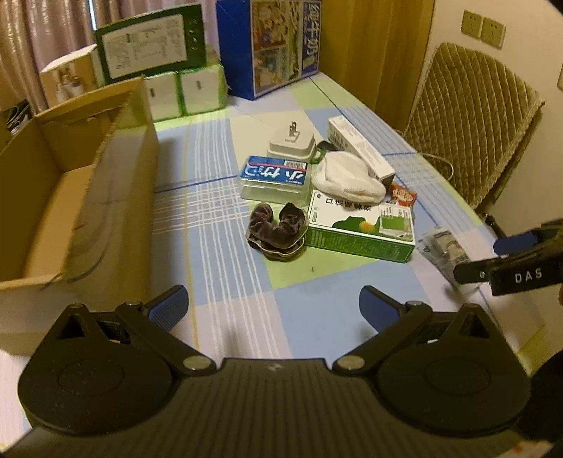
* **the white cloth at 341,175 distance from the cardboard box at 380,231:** 7.0 cm.
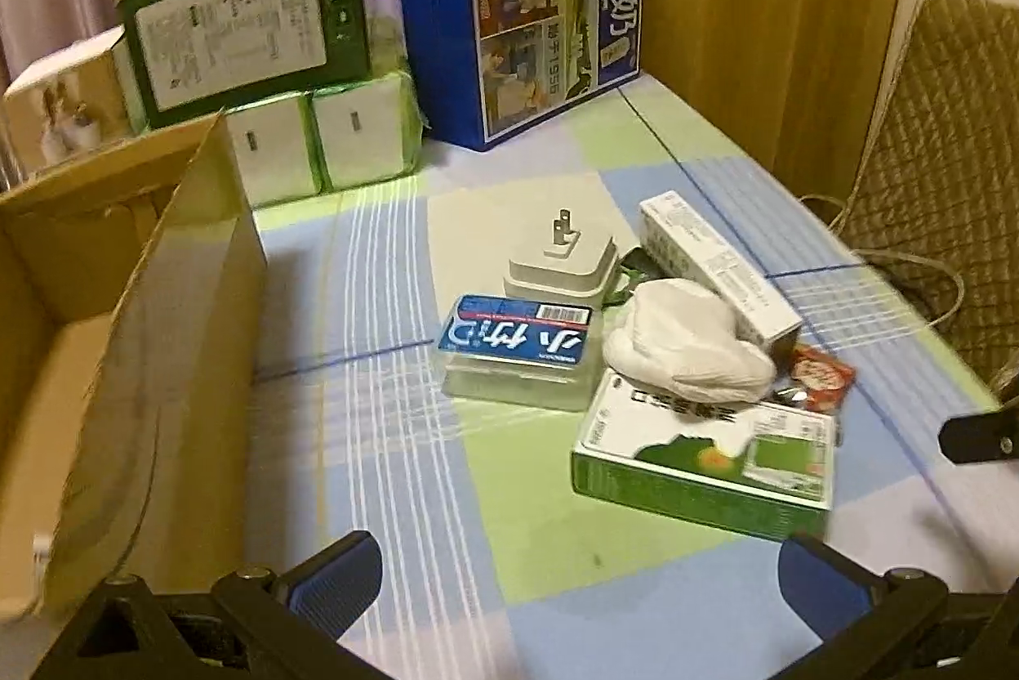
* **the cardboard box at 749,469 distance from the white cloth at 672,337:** 6.9 cm.
